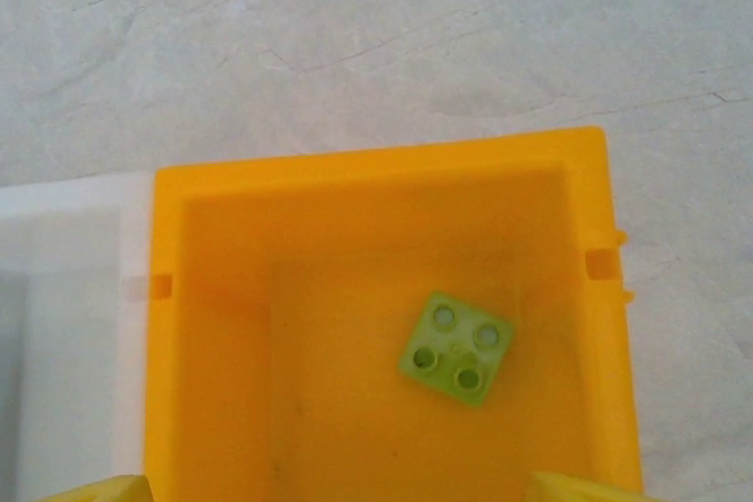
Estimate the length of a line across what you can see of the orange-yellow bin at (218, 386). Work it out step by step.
Real span ≈ 12.0 cm
Edge pixels: (147, 402), (630, 368)
Apparent span = √((630 - 147)² + (402 - 368)²) = 484 px
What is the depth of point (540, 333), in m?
0.160
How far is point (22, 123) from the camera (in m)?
0.256
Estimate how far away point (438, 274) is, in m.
0.197
